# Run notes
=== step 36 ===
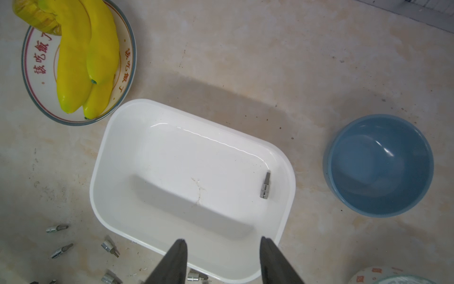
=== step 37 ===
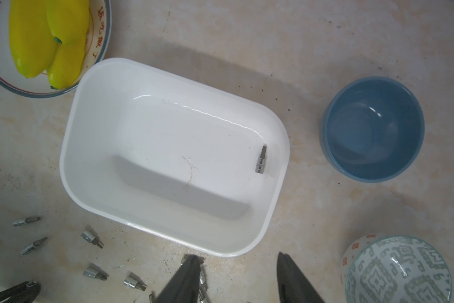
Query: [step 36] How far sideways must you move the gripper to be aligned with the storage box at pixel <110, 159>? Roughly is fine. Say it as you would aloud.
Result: sixteen centimetres left
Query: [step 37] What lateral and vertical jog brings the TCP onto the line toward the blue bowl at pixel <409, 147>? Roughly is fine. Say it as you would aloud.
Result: twenty-one centimetres right, then one centimetre up
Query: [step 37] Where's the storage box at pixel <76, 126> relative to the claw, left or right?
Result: left
